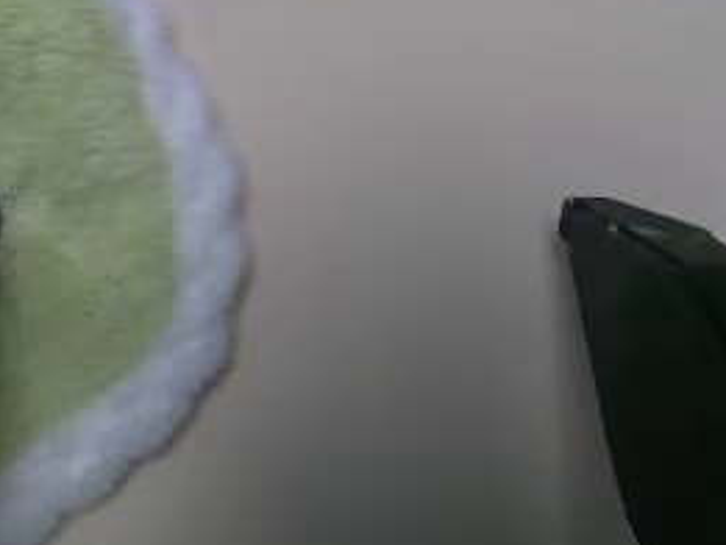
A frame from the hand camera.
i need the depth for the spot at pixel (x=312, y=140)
roughly 0.134m

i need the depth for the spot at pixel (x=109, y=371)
roughly 0.124m

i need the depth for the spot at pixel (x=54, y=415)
roughly 0.121m

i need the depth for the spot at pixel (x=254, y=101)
roughly 0.131m

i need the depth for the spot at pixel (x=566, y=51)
roughly 0.147m

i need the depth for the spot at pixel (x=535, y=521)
roughly 0.142m

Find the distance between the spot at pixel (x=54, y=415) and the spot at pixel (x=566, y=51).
roughly 0.080m

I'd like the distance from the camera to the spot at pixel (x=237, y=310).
roughly 0.130m

